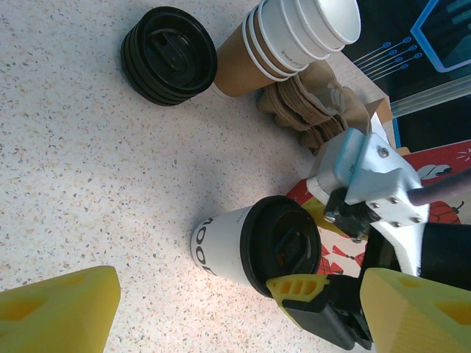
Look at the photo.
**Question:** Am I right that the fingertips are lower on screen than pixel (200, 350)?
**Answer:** No.

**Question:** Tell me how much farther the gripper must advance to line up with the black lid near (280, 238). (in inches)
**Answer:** Something like 4.9 in.

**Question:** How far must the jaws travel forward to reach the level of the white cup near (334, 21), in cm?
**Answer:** Still 22.7 cm.

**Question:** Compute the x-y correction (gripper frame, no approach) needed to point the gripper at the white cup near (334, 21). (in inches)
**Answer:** To line the gripper up with the white cup near (334, 21) in its own frame, it should move 3.3 in to the right and 3.2 in up.

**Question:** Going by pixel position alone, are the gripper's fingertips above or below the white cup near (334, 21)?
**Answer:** The gripper's fingertips appear below the white cup near (334, 21) in the image.

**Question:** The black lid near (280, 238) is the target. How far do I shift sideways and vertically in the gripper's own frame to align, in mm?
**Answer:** Shift 35 mm to the right and 85 mm down.

